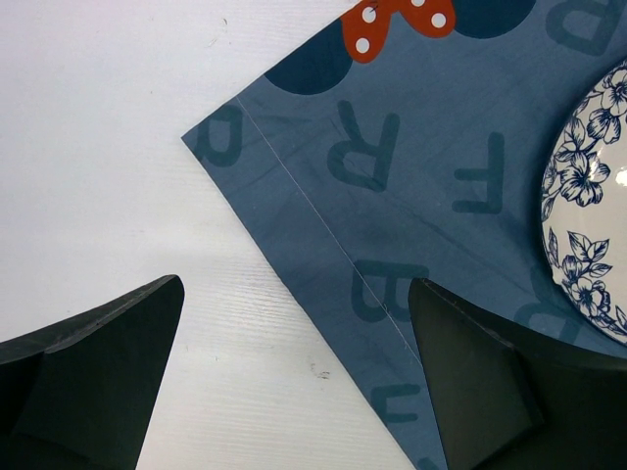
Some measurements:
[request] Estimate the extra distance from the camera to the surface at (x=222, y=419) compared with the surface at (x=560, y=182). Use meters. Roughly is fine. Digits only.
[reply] 0.05
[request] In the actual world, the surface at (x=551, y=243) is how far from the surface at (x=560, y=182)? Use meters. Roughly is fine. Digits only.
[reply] 0.04
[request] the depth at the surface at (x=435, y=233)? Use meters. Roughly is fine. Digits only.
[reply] 0.27
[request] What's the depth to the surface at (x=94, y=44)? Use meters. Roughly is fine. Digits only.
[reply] 0.28
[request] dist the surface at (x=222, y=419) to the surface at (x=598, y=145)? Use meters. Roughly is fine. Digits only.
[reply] 0.34
